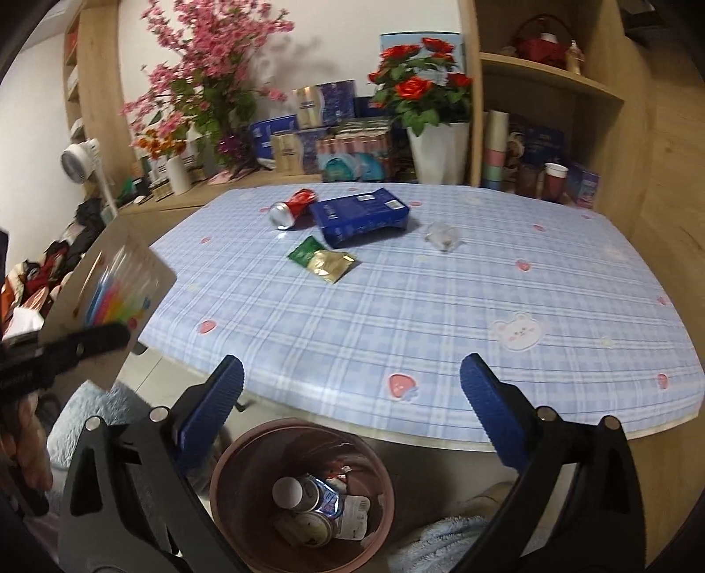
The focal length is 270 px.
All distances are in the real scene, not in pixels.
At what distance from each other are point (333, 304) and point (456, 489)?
1.887ft

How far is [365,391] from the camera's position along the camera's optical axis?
0.786 ft

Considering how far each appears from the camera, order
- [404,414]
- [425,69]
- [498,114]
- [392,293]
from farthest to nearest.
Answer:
[498,114]
[425,69]
[392,293]
[404,414]

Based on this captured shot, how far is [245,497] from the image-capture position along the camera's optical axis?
333 millimetres

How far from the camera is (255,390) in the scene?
26.2 cm

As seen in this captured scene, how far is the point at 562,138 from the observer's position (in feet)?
2.014

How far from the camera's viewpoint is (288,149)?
0.888 m

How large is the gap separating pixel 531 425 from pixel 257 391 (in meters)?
0.264

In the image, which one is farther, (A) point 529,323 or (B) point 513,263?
(B) point 513,263

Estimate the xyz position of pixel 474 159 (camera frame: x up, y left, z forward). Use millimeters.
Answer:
(302, -297, 570)

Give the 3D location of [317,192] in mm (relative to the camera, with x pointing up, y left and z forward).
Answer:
(229, 90, 665)

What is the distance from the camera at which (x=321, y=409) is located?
0.782 ft

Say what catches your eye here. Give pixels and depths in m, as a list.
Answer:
- trash bin [229,459]: 0.313 m

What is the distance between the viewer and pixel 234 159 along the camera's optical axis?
3.464 feet

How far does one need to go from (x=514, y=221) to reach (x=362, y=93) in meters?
0.768

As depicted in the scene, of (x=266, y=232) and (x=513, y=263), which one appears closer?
(x=513, y=263)

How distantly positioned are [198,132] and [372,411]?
133.4 centimetres

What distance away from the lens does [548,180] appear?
55.6cm
